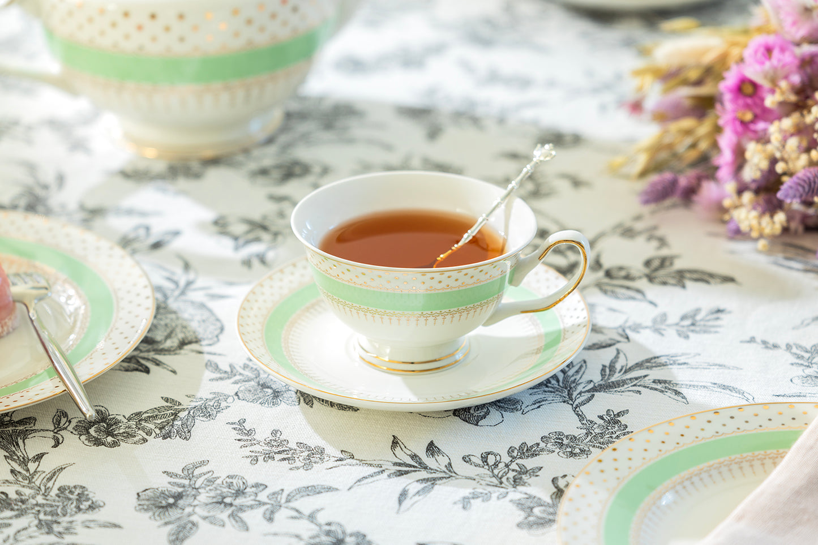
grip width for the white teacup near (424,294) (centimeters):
11.3
